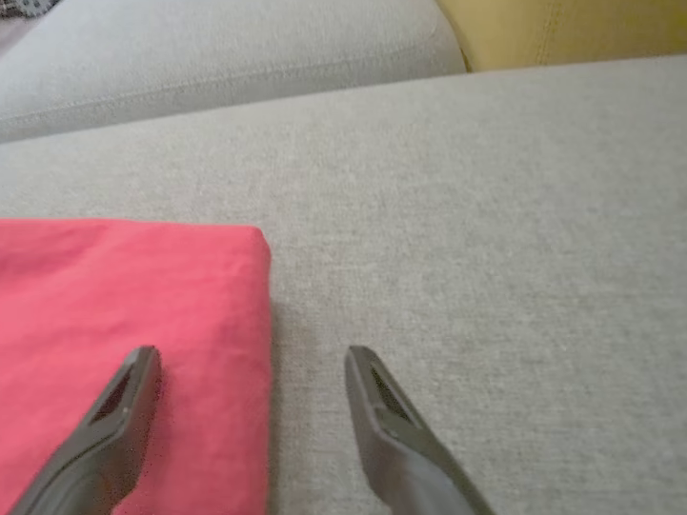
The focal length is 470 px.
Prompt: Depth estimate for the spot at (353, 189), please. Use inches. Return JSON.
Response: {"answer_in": 8.0}

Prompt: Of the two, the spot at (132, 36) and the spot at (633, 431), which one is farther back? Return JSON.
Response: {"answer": "spot at (132, 36)"}

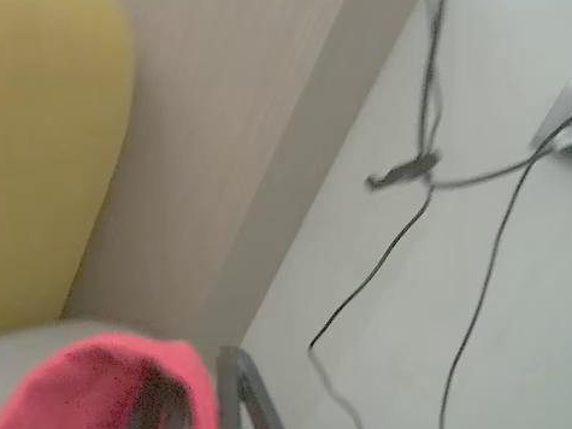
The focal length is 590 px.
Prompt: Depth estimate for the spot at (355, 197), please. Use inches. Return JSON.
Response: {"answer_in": 31.7}

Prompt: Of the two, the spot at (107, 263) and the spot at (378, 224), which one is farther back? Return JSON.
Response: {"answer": "spot at (378, 224)"}

